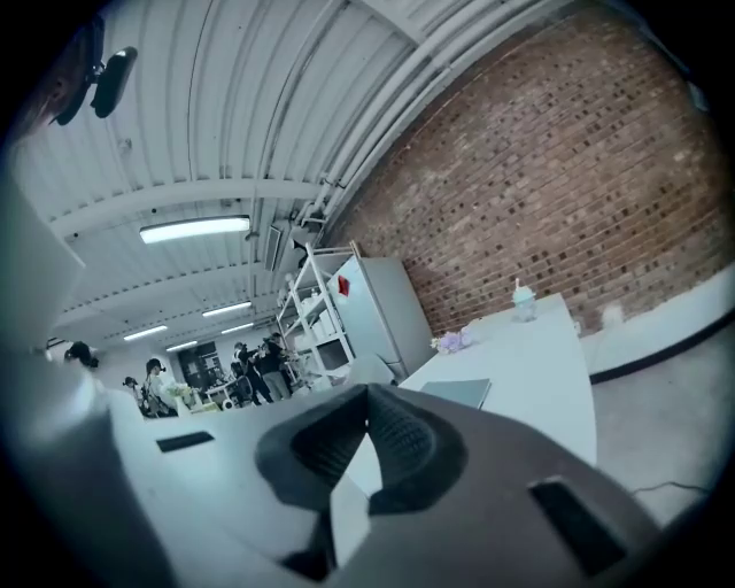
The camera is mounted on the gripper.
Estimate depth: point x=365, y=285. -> Maybe 130cm.
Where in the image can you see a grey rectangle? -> x=458, y=394
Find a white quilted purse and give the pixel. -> I can't find the white quilted purse in this picture.
